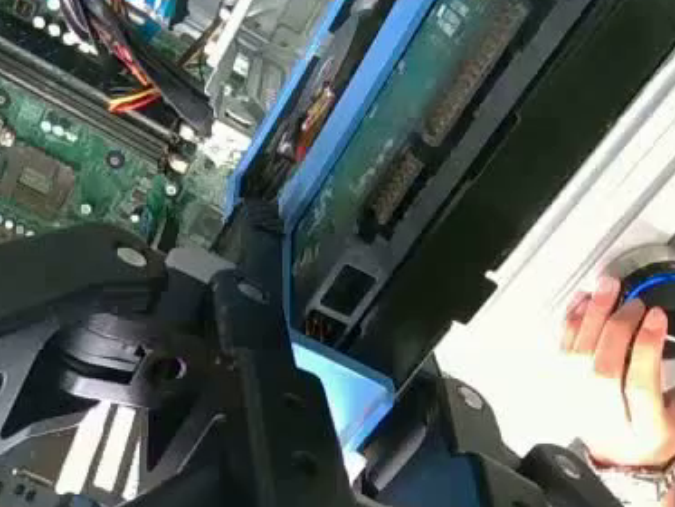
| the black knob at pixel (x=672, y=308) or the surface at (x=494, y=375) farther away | the surface at (x=494, y=375) |
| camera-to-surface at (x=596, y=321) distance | 50 centimeters |
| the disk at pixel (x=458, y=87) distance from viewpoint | 11 centimeters |
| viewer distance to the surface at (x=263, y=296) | 12 centimeters |
